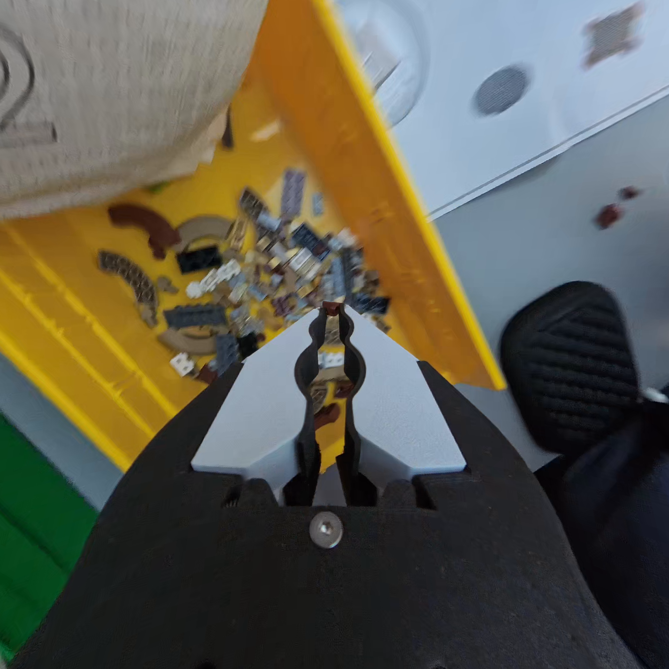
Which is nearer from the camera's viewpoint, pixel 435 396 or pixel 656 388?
pixel 435 396

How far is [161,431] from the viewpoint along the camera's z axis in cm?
7.3

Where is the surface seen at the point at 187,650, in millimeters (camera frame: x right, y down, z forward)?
(-20, 43, 38)

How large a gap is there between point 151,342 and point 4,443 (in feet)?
0.453

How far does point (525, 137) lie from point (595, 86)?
7.8 cm

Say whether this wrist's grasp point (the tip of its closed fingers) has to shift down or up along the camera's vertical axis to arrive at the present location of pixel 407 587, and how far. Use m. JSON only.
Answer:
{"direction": "down", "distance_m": 0.054}

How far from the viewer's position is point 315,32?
132mm

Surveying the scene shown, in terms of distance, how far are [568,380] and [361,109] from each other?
0.317m

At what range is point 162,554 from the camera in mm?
47

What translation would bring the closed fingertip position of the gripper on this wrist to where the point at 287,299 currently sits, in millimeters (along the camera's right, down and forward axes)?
(-39, -16, 85)

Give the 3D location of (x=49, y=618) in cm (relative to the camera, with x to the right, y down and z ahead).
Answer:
(-4.5, 4.5, 4.4)

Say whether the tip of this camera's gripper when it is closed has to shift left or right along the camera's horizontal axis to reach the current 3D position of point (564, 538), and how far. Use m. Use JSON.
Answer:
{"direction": "right", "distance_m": 0.043}

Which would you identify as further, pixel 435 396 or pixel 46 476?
pixel 46 476

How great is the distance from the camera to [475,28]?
0.213 m

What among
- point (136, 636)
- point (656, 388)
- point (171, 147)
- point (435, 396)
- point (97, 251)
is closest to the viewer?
point (136, 636)

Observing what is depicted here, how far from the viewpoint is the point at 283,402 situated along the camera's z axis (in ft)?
0.265

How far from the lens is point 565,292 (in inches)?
10.74

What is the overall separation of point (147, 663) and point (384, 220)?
7.61 inches

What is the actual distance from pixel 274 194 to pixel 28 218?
0.161 meters

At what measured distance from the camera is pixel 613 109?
0.809 ft

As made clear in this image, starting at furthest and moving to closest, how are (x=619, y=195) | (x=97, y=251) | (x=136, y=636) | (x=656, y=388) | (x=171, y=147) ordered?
(x=656, y=388) > (x=619, y=195) > (x=97, y=251) > (x=171, y=147) > (x=136, y=636)

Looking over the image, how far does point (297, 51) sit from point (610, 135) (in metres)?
0.288

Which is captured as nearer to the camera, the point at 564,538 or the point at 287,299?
the point at 564,538

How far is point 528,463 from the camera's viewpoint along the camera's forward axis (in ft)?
1.078

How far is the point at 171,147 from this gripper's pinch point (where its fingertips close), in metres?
0.129

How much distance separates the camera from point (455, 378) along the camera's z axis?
0.231 meters

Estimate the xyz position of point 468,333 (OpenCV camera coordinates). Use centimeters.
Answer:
(8.3, -0.1, 17.5)
